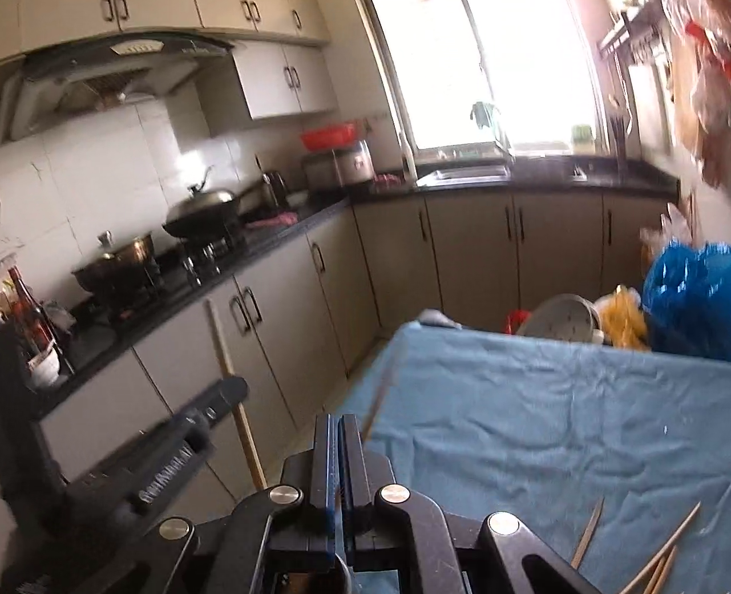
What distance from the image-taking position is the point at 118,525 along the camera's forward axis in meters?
0.077

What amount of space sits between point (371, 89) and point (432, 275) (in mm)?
1141

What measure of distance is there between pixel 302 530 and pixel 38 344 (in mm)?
1002

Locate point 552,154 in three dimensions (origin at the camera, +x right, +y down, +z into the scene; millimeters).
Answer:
(926, -712, 1449)

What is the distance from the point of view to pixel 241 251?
3.648ft

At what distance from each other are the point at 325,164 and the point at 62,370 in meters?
1.303

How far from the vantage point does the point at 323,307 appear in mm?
1420

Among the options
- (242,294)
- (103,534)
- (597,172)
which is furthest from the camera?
(597,172)

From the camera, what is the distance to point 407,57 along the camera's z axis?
167.9cm

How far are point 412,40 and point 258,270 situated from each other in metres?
1.617

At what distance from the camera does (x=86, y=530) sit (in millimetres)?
67

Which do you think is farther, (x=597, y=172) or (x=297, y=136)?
(x=297, y=136)

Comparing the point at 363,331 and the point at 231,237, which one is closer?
the point at 231,237

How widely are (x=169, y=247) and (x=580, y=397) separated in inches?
59.91

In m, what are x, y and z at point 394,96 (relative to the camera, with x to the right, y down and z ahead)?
(0.195, -1.169, 1.796)

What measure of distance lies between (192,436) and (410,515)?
93 millimetres

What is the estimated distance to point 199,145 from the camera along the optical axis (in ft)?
4.710

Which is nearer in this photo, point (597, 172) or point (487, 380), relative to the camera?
point (487, 380)

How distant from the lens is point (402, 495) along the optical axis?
74 millimetres

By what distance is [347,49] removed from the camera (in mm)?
1683

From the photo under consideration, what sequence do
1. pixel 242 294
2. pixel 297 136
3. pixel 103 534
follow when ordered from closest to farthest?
1. pixel 103 534
2. pixel 242 294
3. pixel 297 136

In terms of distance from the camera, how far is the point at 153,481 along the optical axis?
0.313 ft

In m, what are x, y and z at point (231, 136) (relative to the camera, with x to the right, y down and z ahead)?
(-0.668, -0.857, 1.594)
